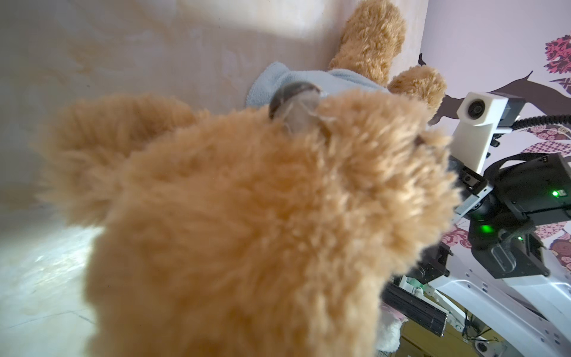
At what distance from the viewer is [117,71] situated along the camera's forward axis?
0.097 meters

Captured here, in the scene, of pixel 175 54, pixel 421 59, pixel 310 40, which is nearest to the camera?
pixel 175 54

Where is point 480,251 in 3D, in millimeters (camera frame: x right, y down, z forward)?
(271, 108, 280)

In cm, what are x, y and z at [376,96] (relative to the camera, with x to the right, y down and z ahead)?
(2.7, -2.1, 6.2)

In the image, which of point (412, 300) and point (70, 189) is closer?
point (70, 189)

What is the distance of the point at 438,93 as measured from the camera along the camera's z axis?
204mm

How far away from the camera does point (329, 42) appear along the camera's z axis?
0.720ft

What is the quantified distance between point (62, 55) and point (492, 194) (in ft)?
1.354

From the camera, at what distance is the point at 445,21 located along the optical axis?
52.3cm

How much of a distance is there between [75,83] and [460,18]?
0.750 metres

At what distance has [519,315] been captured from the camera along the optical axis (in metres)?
0.327

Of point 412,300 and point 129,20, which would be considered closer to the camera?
point 129,20

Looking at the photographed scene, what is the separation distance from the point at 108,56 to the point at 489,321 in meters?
0.588

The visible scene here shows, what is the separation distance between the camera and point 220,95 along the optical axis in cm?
13.9

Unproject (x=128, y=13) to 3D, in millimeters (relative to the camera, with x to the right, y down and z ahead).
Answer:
(-77, -70, 96)

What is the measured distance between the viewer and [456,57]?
0.529m

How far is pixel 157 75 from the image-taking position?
0.109 metres

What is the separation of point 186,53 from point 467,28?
2.281 feet

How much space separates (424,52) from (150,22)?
2.306 ft

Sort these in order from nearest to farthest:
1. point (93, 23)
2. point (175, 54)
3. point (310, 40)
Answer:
point (93, 23) < point (175, 54) < point (310, 40)

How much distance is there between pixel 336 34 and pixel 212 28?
15.6 centimetres

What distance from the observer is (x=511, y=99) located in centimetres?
20.8

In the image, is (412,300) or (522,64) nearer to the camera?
(522,64)
